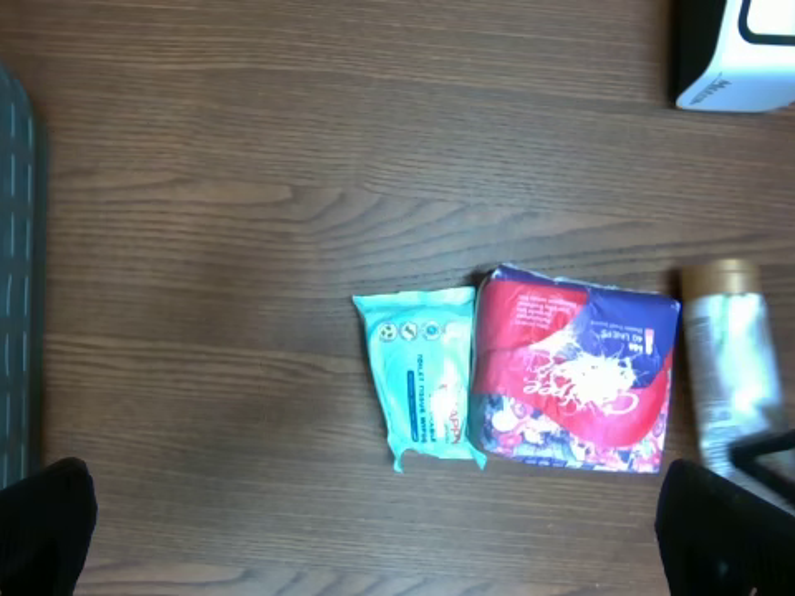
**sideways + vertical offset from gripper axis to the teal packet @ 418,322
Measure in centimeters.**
The gripper should go 3.6 centimeters to the right and 10.8 centimeters down.

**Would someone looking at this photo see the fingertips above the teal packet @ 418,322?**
No.

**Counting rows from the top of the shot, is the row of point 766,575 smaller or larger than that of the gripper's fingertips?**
The row number is larger for point 766,575.

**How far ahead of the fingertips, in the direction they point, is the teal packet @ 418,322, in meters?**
Still 0.262 meters.

